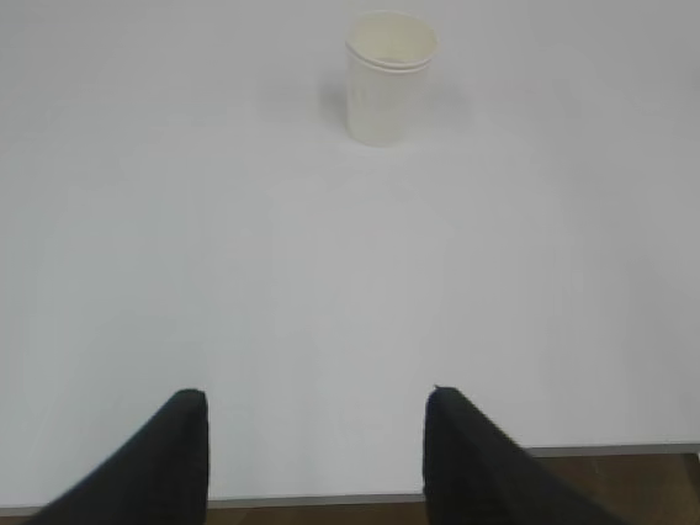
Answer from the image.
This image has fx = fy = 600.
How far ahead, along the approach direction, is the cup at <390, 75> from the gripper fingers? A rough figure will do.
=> 38 centimetres from the fingertips.
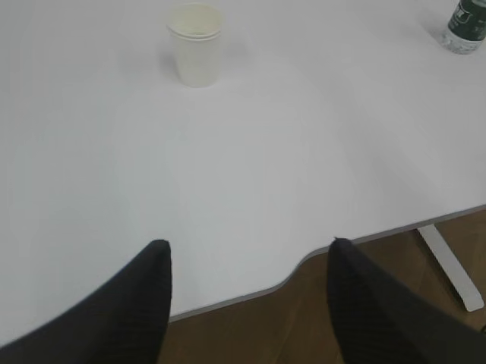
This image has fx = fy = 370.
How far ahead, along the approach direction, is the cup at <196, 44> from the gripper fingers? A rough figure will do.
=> 37 centimetres from the fingertips.
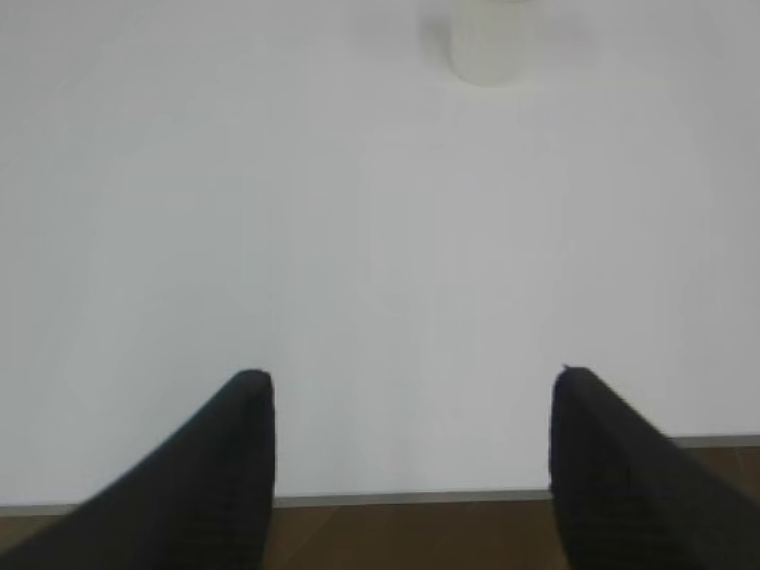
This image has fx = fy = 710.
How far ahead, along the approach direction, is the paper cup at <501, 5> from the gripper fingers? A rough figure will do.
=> 38 centimetres from the fingertips.
